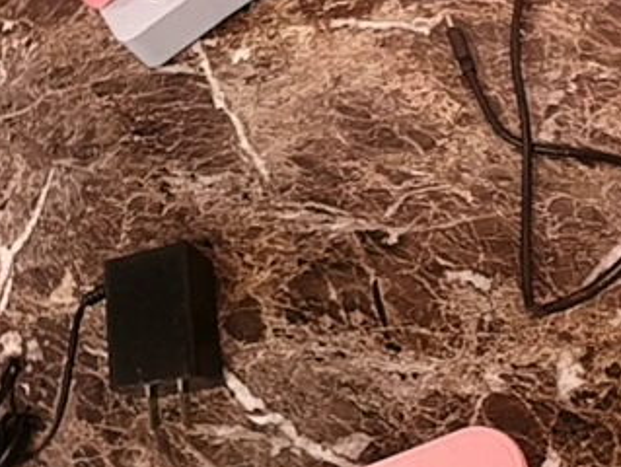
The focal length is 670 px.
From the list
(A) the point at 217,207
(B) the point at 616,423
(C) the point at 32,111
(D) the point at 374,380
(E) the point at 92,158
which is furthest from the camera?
(C) the point at 32,111

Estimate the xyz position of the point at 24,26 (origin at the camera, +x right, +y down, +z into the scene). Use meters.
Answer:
(-0.154, -0.119, 0.334)

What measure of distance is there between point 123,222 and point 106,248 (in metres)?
0.013

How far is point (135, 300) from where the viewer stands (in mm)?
224

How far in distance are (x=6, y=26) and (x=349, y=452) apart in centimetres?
29.5

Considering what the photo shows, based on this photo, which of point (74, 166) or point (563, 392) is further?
point (74, 166)

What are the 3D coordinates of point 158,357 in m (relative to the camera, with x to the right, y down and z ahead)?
(-0.050, 0.041, 0.215)

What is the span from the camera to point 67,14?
0.325 metres

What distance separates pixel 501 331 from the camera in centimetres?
21.2

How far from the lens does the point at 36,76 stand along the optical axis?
317 millimetres

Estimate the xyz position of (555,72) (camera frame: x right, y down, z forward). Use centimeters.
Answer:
(9.3, -6.2, 23.8)

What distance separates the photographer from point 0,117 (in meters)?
0.315

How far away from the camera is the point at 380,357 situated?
0.221 meters

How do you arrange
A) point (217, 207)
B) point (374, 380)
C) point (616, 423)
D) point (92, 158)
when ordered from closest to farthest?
point (616, 423) → point (374, 380) → point (217, 207) → point (92, 158)

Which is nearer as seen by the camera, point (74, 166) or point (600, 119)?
point (600, 119)

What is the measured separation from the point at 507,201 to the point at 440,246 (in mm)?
29

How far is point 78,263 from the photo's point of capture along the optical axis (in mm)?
269

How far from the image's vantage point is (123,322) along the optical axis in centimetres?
22.2

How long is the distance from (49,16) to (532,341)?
288 mm

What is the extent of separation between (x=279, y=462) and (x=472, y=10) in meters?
0.189

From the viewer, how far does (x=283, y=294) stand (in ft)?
0.781

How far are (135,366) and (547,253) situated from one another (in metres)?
0.145
